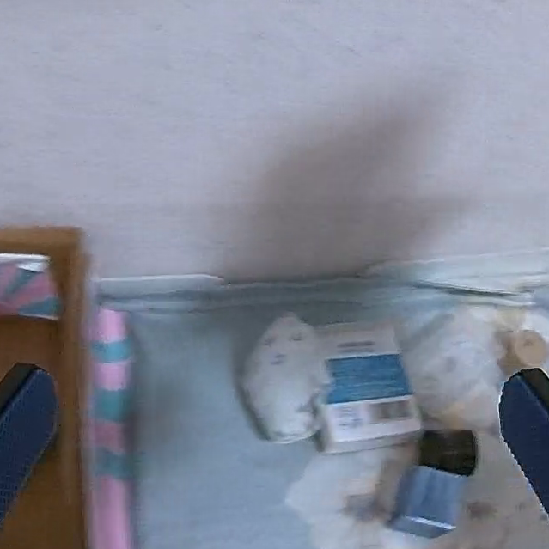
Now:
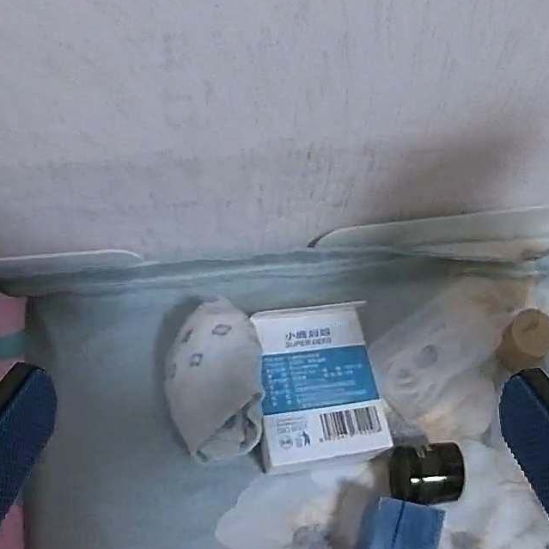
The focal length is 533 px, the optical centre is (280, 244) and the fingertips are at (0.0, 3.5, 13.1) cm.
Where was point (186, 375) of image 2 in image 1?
[268, 371]
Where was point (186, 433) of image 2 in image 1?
[267, 417]
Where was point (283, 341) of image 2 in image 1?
[338, 349]
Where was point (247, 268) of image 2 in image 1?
[310, 291]
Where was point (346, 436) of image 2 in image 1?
[387, 421]
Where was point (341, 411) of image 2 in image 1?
[383, 402]
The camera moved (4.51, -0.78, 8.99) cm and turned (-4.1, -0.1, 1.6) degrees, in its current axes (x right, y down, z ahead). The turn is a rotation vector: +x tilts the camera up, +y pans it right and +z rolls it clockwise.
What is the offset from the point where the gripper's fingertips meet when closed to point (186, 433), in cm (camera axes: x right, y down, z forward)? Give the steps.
Same point in image 1: (267, 417)
Lens distortion: large, but it mostly cancels out here
Without the rotation = (267, 417) rotated by (4.1, 0.1, -1.6) degrees = (272, 376)
Disparity in x = 272 − 186 = 86 px
Pixels from centre = 272 − 280 = -8 px
Depth = (focal length × move right − pixels from centre × move ahead) ÷ disparity = (533 × 4.51 − (-8) × 8.99) ÷ 86 = (2403.83 − (-71.92)) ÷ 86 = 2475.75 ÷ 86 = 28.8 cm
Right of the camera ≈ -5.3 cm
Down from the camera ≈ 10.7 cm
Offset = (right, down, depth) − fingertips = (-5.3, 10.7, 28.8) − (0.0, 3.5, 13.1) = (-5.3, 7.2, 15.7) cm
Between the fingers? no
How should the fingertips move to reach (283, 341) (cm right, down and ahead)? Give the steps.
Same point in image 1: (338, 349)
Lens distortion: small
Without the rotation = (338, 349) rotated by (4.1, 0.1, -1.6) degrees = (341, 308)
Disparity in x = 341 − 283 = 58 px
Pixels from centre = 341 − 280 = 61 px
Depth = (focal length × move right − pixels from centre × move ahead) ÷ disparity = (533 × 4.51 − 61 × 8.99) ÷ 58 = (2403.83 − 548.39) ÷ 58 = 1855.44 ÷ 58 = 32.0 cm
Right of the camera = (x − centre x) × depth ÷ focal length = (283 − 280) × 32.0 ÷ 533 = 0.2 cm
Down from the camera = (y − centre y) × depth ÷ focal length = (341 − 244) × 32.0 ÷ 533 = 5.8 cm
Offset = (right, down, depth) − fingertips = (0.2, 5.8, 32.0) − (0.0, 3.5, 13.1) = (0.2, 2.3, 18.9) cm
Between the fingers? no
